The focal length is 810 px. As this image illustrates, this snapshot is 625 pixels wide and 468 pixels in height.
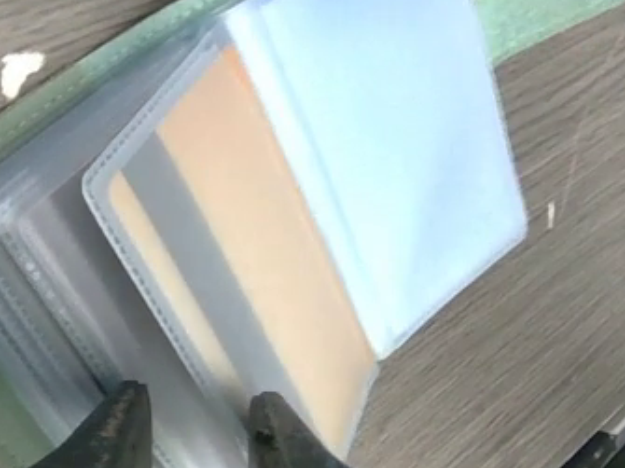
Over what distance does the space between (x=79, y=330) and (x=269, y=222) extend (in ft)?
0.157

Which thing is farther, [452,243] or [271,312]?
[452,243]

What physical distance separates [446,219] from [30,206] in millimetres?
116

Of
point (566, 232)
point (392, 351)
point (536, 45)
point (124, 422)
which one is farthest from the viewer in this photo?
point (566, 232)

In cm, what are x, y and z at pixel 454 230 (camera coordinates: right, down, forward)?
(3.6, 0.0, 21.4)

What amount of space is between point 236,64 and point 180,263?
45mm

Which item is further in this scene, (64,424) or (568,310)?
(568,310)

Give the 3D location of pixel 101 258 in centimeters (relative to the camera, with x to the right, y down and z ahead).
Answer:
(-3.6, 0.4, 13.3)

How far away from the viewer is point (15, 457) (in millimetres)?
145

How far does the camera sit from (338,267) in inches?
7.35

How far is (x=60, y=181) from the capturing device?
5.01 inches

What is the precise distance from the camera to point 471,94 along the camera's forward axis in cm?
20.8

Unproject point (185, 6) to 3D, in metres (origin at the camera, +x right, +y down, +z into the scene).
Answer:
(-0.026, -0.045, 0.164)

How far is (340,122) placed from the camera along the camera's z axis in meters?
0.184

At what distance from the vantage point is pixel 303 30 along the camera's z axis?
0.175 meters

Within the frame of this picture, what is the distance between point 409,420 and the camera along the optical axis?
236mm

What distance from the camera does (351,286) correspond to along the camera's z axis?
7.53 inches

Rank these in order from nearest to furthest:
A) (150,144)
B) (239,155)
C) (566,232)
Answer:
(150,144) < (239,155) < (566,232)

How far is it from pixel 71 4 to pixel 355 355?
9.9 cm

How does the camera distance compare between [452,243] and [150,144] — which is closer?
[150,144]

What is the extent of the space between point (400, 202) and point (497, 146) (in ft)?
0.116

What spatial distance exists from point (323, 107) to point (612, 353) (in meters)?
0.190

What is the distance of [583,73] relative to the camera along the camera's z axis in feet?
0.906
